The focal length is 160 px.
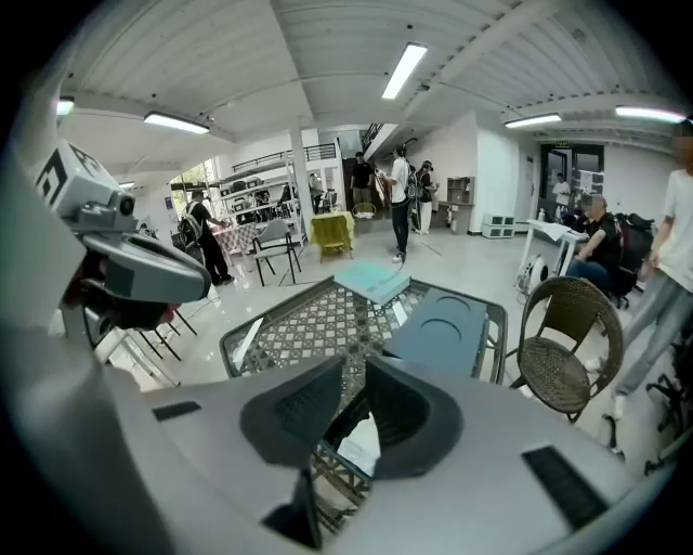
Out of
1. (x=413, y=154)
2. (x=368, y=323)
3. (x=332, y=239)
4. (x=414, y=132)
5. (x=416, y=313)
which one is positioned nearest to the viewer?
(x=416, y=313)

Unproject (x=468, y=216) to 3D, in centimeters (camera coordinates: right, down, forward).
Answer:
(255.1, -133.8, 307.1)

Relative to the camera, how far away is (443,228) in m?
3.75

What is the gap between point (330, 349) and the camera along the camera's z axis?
1.203 feet

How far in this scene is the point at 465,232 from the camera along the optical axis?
127.47 inches

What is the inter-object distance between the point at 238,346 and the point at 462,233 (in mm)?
4184

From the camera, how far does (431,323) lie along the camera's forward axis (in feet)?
1.00

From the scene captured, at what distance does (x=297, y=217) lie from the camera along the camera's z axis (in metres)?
3.33

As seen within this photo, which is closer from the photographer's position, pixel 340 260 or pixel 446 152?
pixel 340 260

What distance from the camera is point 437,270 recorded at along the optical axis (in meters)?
1.96

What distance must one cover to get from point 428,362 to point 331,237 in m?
2.34

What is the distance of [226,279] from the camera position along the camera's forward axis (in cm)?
233.7

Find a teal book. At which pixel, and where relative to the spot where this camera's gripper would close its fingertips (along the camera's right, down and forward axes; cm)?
(374, 280), offset (7.8, -4.1, 43.6)

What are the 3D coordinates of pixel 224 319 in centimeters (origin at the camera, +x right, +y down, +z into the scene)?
(-141.1, 46.8, 150.6)

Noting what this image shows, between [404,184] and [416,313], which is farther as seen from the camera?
[404,184]

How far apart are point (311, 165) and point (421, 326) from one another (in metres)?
5.35

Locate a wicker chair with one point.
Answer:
(552, 363)

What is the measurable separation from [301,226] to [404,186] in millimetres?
2627

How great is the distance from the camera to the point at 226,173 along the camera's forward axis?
13.996 ft
